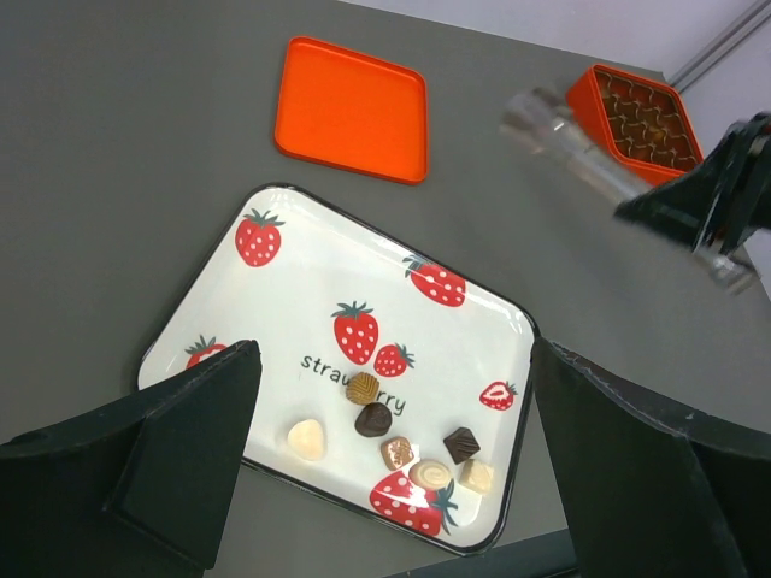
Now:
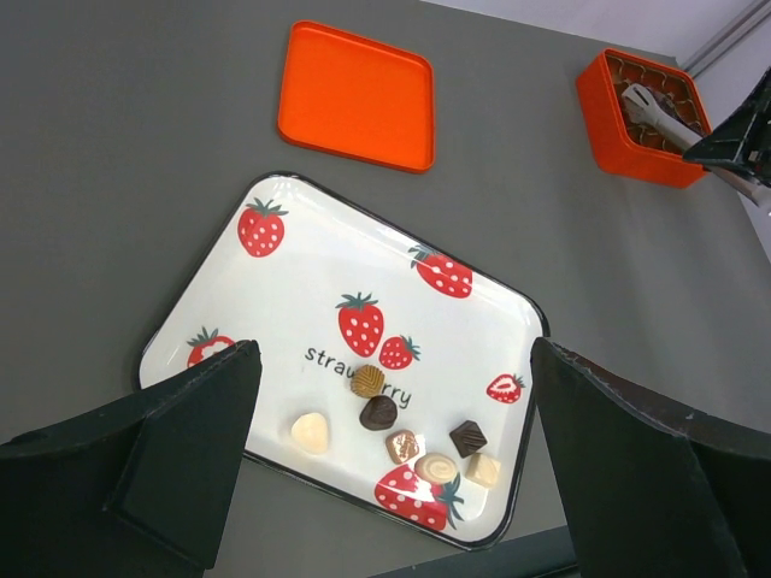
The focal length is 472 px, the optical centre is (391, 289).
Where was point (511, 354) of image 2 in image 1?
[504, 362]
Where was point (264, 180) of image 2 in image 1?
[261, 191]
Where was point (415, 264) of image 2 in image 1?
[409, 273]
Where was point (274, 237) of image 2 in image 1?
[270, 247]
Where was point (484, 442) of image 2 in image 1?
[477, 448]
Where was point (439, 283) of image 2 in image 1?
[432, 292]
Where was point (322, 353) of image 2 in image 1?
[318, 361]
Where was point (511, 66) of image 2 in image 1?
[502, 81]
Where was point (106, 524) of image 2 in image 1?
on the gripper
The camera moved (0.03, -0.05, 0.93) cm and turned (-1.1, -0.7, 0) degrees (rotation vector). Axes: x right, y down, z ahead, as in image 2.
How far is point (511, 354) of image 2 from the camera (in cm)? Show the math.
Same point in image 1: (504, 362)
Lens distortion: small
Without the rotation = (504, 362) rotated by (1.1, 0.7, 0) degrees = (510, 353)
Shift in x = 510 - 511 = -1 px, too small to triangulate
Depth by eye ≈ 50.3 cm
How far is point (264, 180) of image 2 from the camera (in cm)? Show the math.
Same point in image 1: (261, 191)
Lens distortion: small
Without the rotation = (261, 191) rotated by (1.1, 0.7, 0) degrees = (267, 182)
Shift in x = 267 - 264 = 3 px, too small to triangulate
Depth by eye ≈ 46.9 cm
